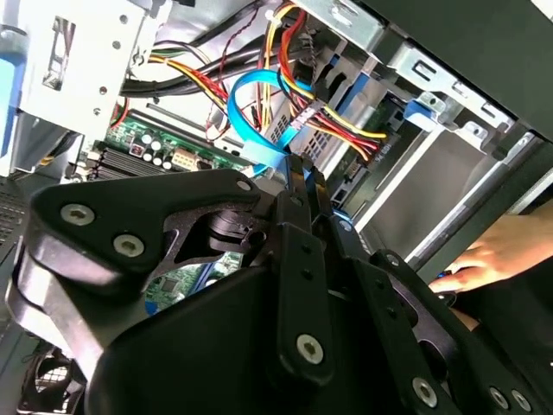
Question: How far off is pixel (457, 15) from whoever took this picture? Use centimeters. Number only.
Answer: 13.8

Question: distance from camera to pixel (200, 308)? Use centimeters. Number only.
Answer: 7.1

Question: Depth estimate for pixel (96, 234), please. Use centimeters. Number only.
Answer: 6.9

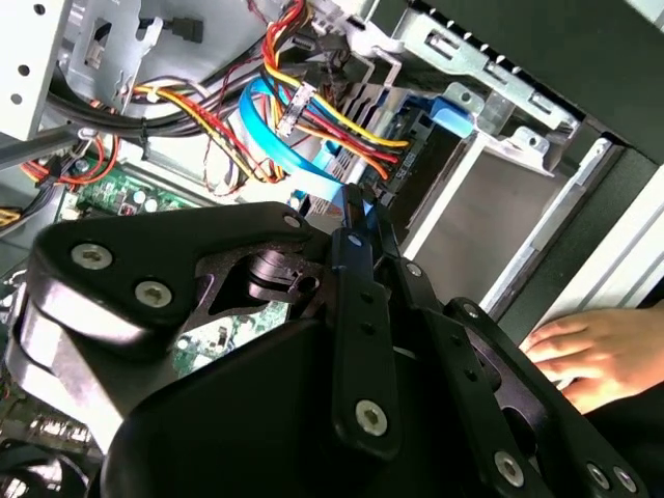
Question: How far off is pixel (662, 244) from whoever took this picture? Use centimeters. Number only.
Answer: 39.4

Question: distance from camera to pixel (639, 77)? Use centimeters. Number only.
Answer: 15.1

Question: Depth estimate for pixel (571, 25), please. Use centimeters. Number only.
Answer: 14.1

